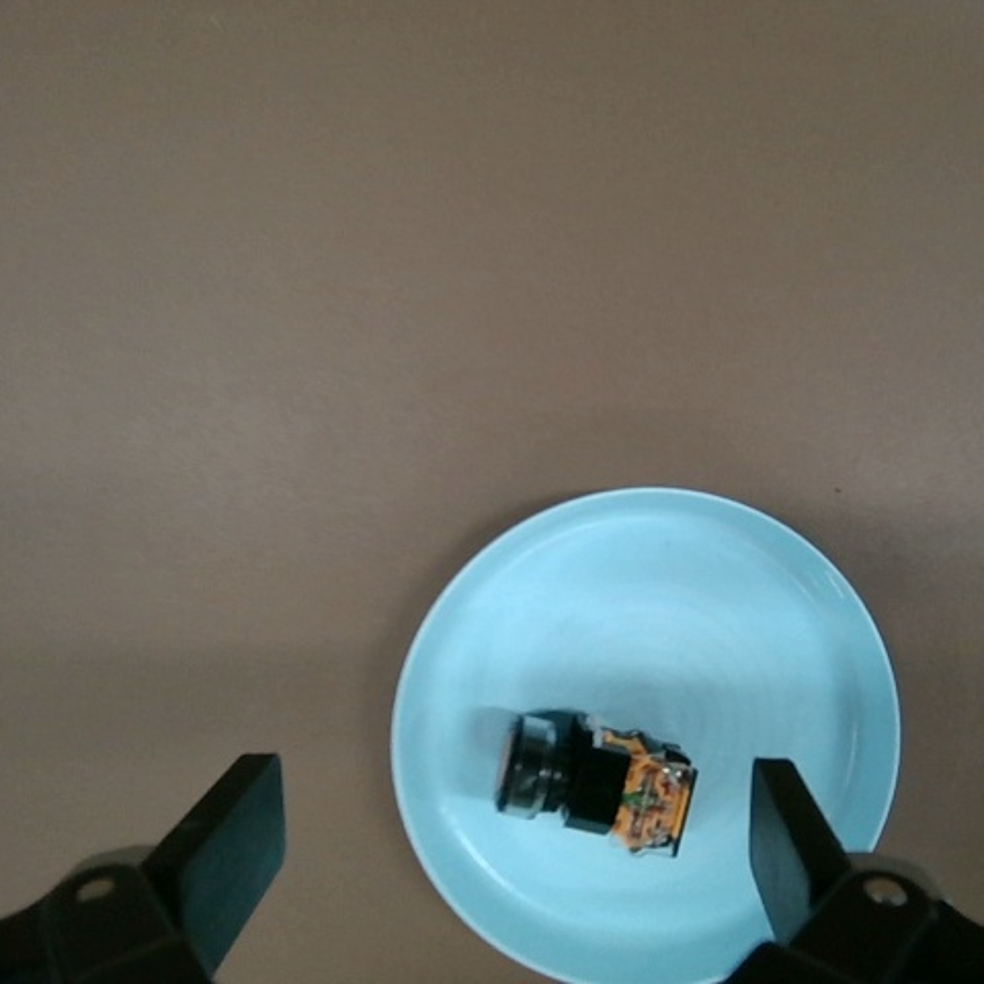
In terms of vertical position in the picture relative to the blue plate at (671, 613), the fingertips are further down.
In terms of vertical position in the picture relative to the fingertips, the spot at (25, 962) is further down.
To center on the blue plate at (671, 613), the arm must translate right.
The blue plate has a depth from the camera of 30.4 centimeters.
